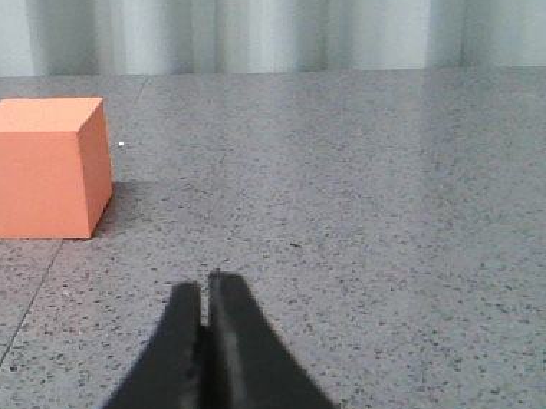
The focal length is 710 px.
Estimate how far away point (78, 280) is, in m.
0.341
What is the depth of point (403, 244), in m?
0.362
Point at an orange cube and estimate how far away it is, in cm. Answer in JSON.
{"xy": [36, 167], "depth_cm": 37.0}
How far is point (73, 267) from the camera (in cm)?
35.3
